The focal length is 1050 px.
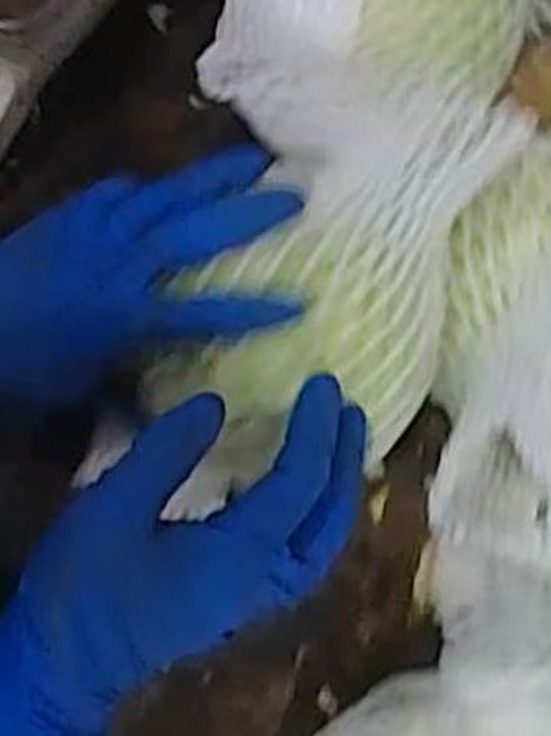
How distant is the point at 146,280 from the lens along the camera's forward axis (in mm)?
434

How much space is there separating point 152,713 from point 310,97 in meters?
0.296

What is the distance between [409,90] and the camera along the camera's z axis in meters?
0.443

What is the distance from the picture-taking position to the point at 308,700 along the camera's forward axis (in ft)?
1.678

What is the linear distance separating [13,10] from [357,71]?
160 mm

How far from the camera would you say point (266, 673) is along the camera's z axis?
51.1cm

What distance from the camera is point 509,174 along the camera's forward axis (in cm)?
47.6

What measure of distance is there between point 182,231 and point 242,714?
23.2 cm

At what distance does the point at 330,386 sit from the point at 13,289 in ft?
0.473

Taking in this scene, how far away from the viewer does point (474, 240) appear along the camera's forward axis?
0.471m

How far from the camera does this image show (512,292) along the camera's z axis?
0.446 meters

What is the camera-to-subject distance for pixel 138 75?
579 millimetres

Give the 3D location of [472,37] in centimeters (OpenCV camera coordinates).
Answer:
(8.9, -15.1, 48.0)

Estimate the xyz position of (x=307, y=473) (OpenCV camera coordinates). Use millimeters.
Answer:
(10, 37, 383)

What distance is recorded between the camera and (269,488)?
0.379 meters

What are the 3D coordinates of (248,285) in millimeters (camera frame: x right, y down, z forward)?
(-11, -34, 417)
